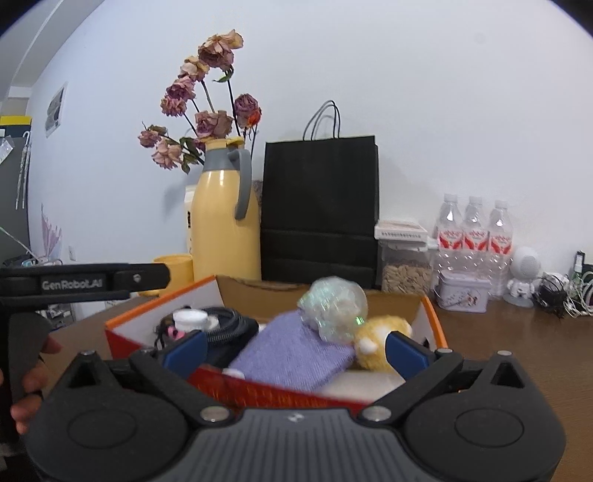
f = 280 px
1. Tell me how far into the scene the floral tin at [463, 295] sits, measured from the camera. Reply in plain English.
From the lens, the floral tin at [463, 295] is about 45.8 cm away.
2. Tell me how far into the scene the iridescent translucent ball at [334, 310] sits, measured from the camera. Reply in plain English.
From the lens, the iridescent translucent ball at [334, 310] is about 24.9 cm away.
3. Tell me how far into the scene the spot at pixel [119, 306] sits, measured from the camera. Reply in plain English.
From the lens, the spot at pixel [119, 306] is about 47.6 cm away.
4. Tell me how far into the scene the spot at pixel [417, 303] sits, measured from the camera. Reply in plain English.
From the lens, the spot at pixel [417, 303] is about 35.1 cm away.
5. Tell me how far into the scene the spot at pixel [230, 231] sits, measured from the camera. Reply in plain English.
From the lens, the spot at pixel [230, 231] is about 48.6 cm away.
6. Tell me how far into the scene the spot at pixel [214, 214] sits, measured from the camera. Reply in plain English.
From the lens, the spot at pixel [214, 214] is about 47.8 cm away.
